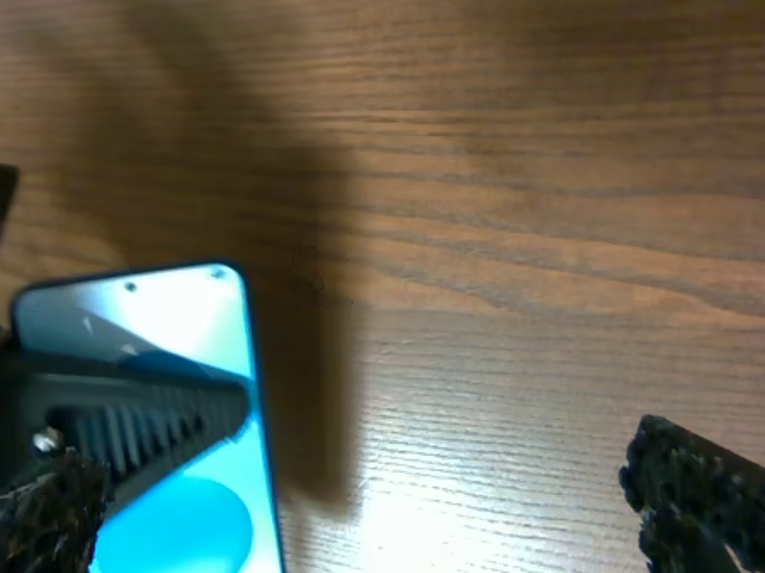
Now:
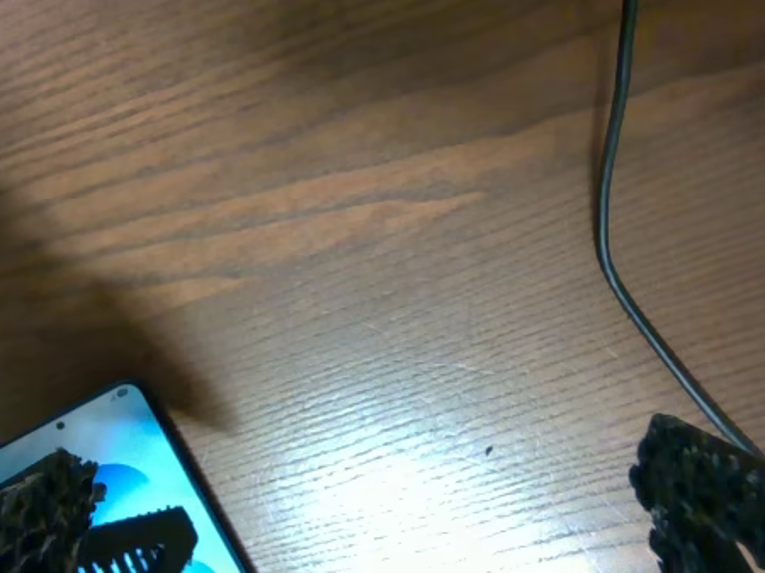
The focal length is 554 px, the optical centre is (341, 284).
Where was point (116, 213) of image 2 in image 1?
[408, 205]
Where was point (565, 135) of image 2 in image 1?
out of view
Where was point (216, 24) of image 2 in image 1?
[578, 66]
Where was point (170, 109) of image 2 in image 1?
[499, 130]
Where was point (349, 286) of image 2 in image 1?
[606, 359]
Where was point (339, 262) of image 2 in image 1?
[606, 332]
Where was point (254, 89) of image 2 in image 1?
[590, 138]
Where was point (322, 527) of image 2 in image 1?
[479, 568]
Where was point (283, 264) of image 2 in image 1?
[548, 312]
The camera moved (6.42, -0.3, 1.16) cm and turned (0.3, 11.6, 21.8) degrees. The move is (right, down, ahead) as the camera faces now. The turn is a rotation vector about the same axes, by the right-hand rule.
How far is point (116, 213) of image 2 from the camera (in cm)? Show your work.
In image 1: (408, 205)
Lens distortion: small
With the camera's turn undone = (408, 205) rotated by (-0.3, -11.6, -21.8) degrees = (264, 210)
Shift in x = 264 - 116 = 148 px
Pixels from centre = 264 - 341 = -77 px
Depth = (focal length * move right - pixels from centre * move ahead) / shift = (554 * 6.42 - (-77) * 1.16) / 148 = (3556.68 - (-89.32)) / 148 = 3646 / 148 = 24.6 cm
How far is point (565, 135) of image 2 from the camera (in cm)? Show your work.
In image 1: out of view, so can't triangulate
Depth: about 22.3 cm
